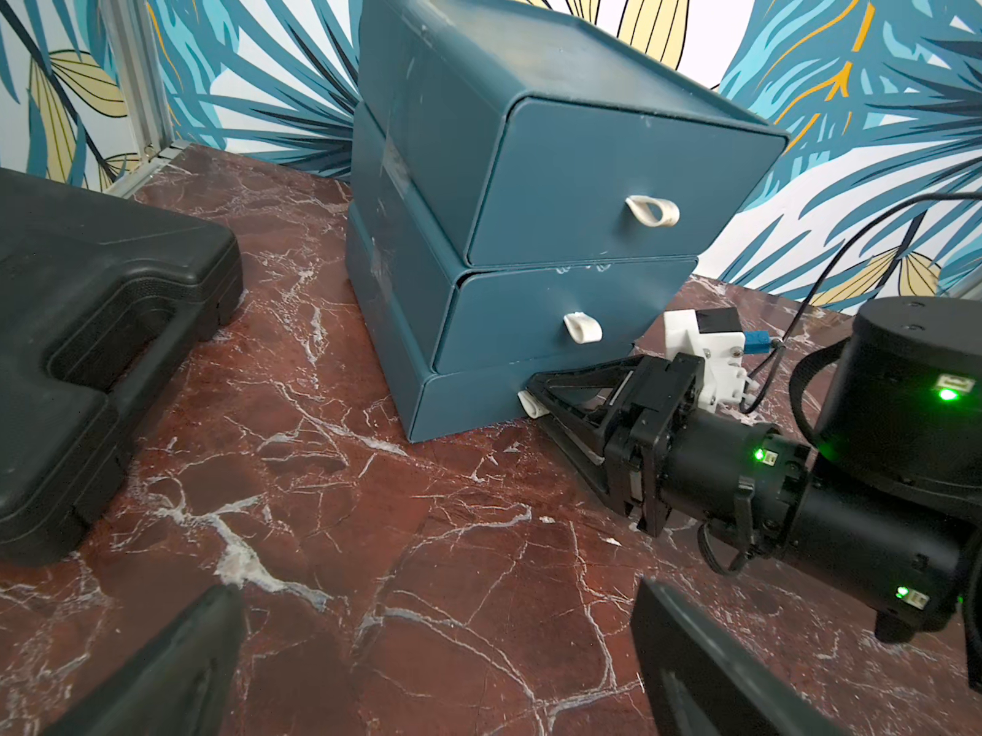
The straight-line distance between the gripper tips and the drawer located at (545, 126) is 16.2 centimetres.
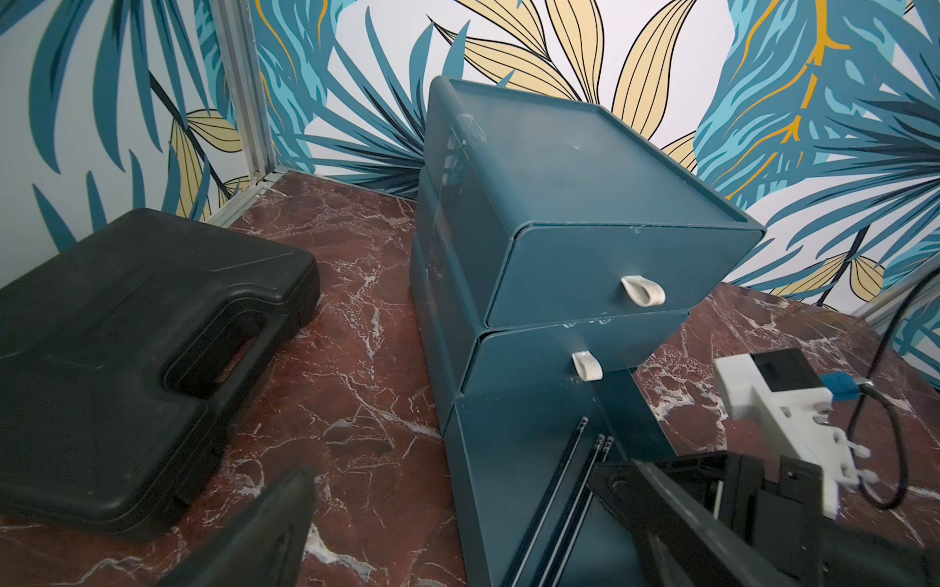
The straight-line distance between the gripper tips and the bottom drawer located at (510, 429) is 24.1 centimetres.
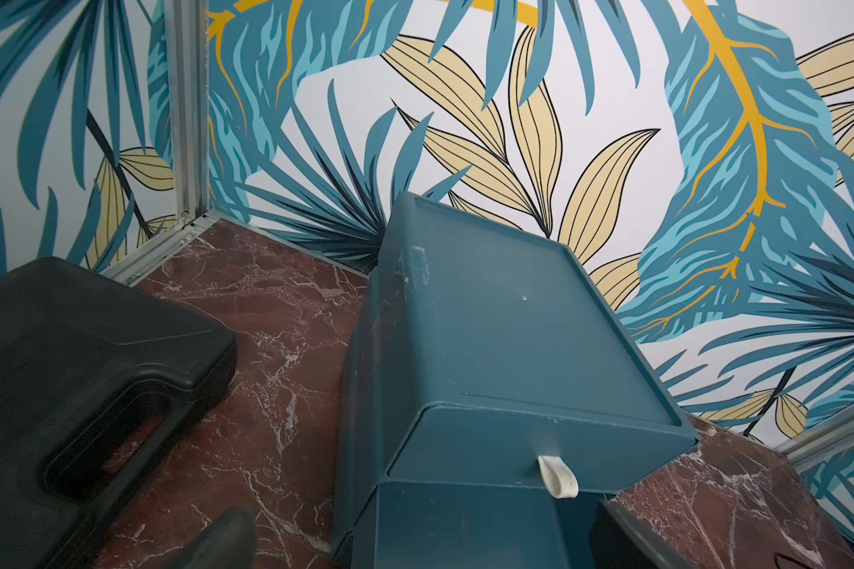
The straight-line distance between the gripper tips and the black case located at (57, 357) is 32.6 centimetres.
